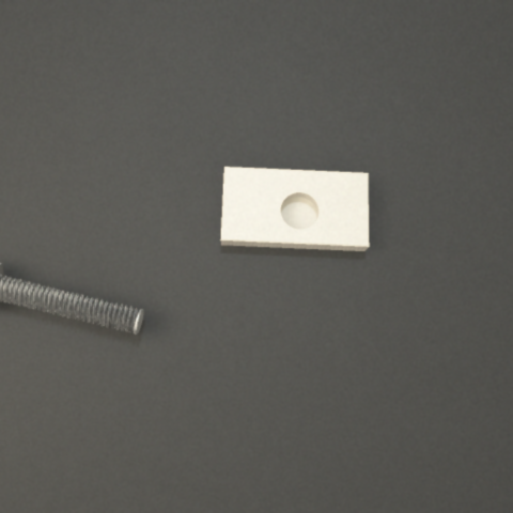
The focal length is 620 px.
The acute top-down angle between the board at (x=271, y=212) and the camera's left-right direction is 2 deg.
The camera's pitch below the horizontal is 77 deg.
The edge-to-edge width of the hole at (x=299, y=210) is 2 cm.
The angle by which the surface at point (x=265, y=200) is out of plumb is 90 deg.
